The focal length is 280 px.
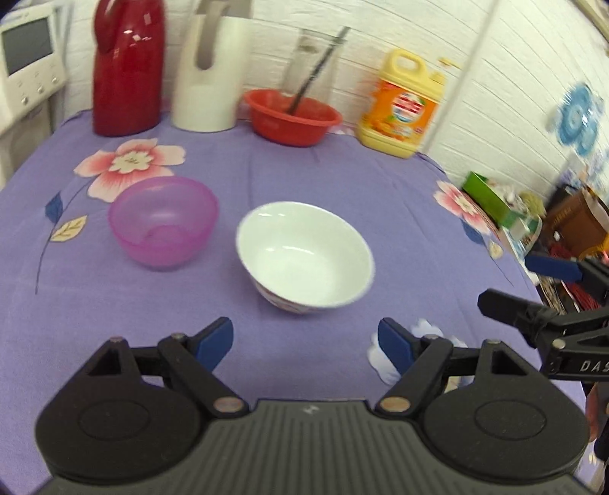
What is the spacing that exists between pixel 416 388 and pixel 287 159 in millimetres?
410

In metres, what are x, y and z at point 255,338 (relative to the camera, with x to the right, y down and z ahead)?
(-0.046, 0.066, 0.210)

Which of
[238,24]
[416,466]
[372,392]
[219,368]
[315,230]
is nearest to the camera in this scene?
[416,466]

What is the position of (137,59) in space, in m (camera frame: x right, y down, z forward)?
(-0.273, -0.299, 0.299)

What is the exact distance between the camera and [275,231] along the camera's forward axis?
25.3 cm

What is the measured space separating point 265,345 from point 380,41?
24.71 inches

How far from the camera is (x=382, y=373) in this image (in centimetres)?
22.0

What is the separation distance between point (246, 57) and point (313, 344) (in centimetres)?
44.4

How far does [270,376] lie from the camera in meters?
0.19

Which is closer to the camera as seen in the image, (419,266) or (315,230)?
(315,230)

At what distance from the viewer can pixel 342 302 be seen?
196 mm

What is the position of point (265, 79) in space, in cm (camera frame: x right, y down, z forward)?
(-10.1, -36.4, 51.1)

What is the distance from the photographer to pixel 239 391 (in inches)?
6.95

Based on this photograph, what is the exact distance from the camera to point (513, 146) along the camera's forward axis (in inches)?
29.96

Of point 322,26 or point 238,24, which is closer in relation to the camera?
point 238,24

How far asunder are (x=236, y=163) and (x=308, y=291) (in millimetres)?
229

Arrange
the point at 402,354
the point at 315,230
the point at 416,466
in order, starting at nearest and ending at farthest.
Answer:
1. the point at 416,466
2. the point at 402,354
3. the point at 315,230

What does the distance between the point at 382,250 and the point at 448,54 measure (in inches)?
22.63

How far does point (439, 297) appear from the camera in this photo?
0.31 meters

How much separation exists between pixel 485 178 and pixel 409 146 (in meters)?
0.47

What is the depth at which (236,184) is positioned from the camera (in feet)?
1.11

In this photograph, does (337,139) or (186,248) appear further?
(337,139)

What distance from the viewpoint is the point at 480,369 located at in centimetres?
6.9
